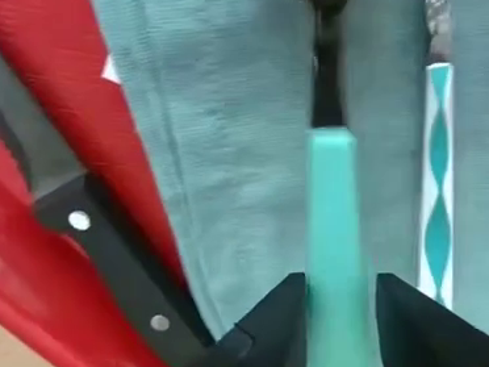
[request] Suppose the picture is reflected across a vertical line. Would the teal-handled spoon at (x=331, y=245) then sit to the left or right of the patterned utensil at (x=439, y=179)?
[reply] right
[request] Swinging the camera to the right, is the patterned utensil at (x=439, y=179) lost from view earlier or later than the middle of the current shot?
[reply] later
